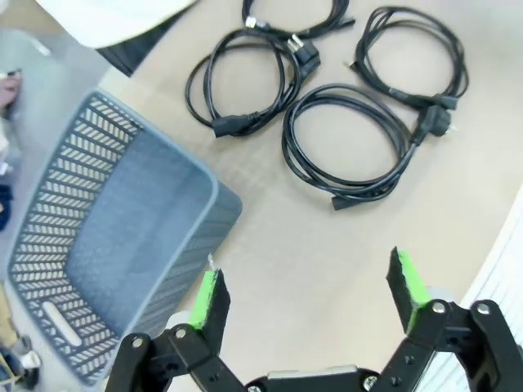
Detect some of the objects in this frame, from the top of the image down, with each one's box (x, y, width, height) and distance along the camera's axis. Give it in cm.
- coiled black power cable: [242, 0, 113, 40], 36.6 cm
- coiled black power cable: [351, 7, 118, 104], 34.5 cm
- coiled black power cable: [185, 29, 135, 108], 35.0 cm
- coiled black power cable: [282, 84, 135, 126], 32.0 cm
- gray plastic basket: [8, 91, 233, 294], 40.4 cm

